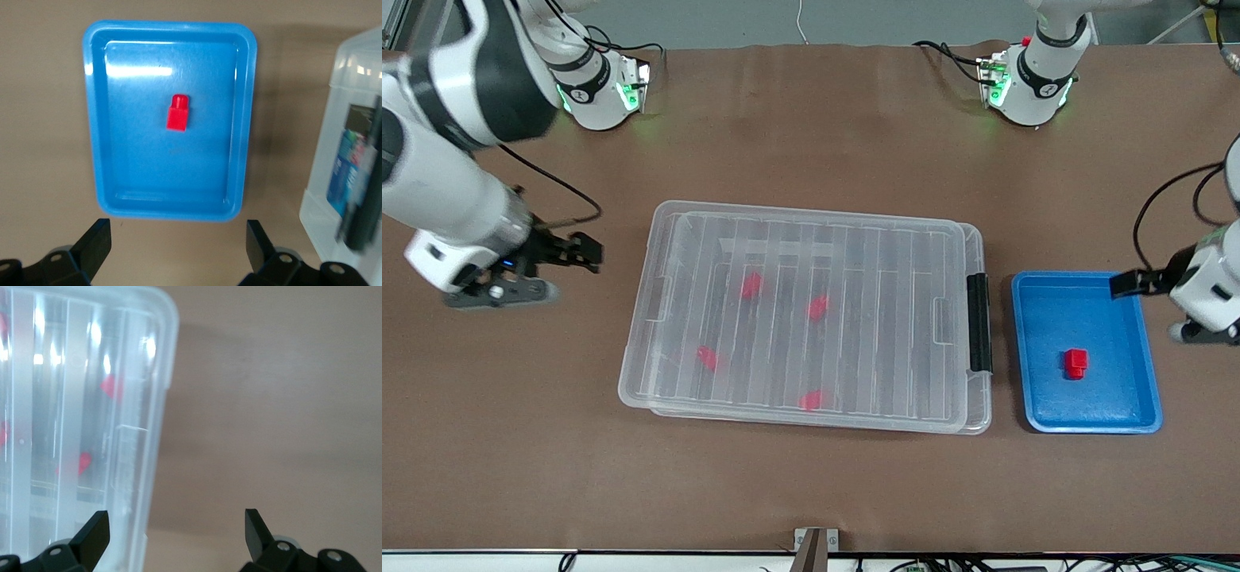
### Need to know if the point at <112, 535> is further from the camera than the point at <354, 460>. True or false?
False

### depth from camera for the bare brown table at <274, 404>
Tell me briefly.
Around 17.5 in.

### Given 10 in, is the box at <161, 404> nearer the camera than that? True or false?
False

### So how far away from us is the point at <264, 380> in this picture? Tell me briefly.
About 17.1 in.

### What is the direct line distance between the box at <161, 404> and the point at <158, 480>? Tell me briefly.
Around 6.2 in, point to point.

